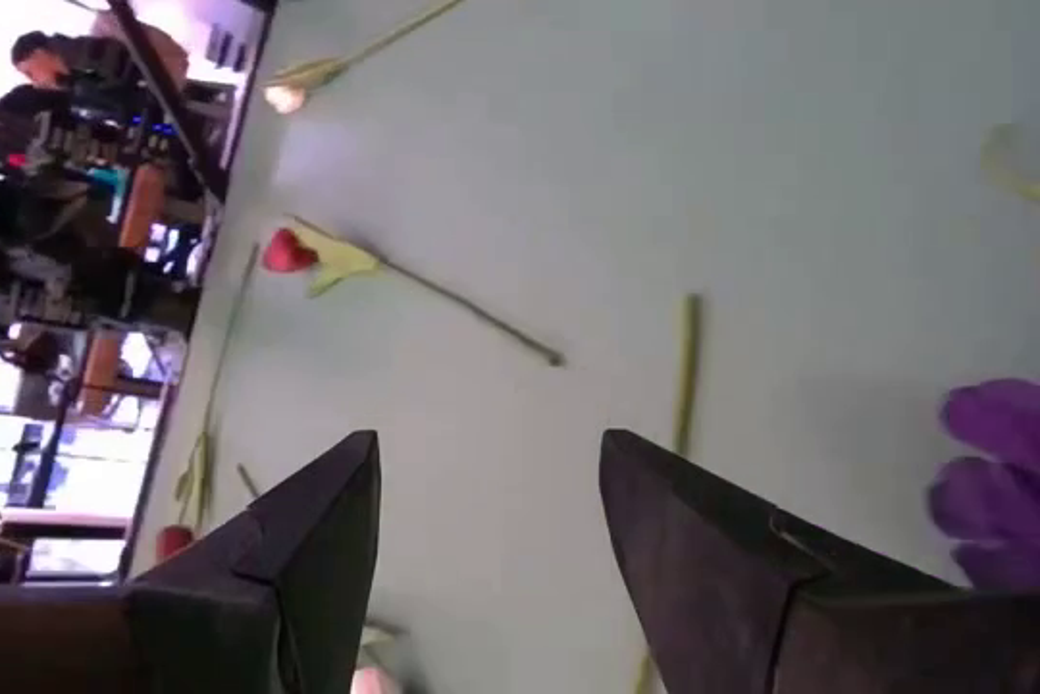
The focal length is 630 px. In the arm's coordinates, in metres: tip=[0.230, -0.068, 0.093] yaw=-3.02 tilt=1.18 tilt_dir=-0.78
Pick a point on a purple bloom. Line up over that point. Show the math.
Purple bloom: pixel (985, 498)
Going straight down, the gripper lands at: (782, 519)
Offset right in the image ≈ 0.041 m
Offset up in the image ≈ -0.003 m
Image right, in the arm's axes = (cos(yaw), sin(yaw)) = (cos(-3.02), sin(-3.02)) = (-0.993, -0.121)
Image up, in the arm's axes = (-sin(yaw), cos(yaw)) = (0.121, -0.993)
Move = offset right * image right + offset up * image up = 0.041 * (-0.993, -0.121) + (-0.003) * (0.121, -0.993) = (-0.041, -0.002) m
Target = tip + move = (0.230, -0.068) + (-0.041, -0.002) = (0.189, -0.070) m
Length of the move = sqrt((-0.041)^2 + (-0.002)^2) = 0.041 m
Lined up to begin with (within 0.02 m)? 0.041 >= 0.02, so no
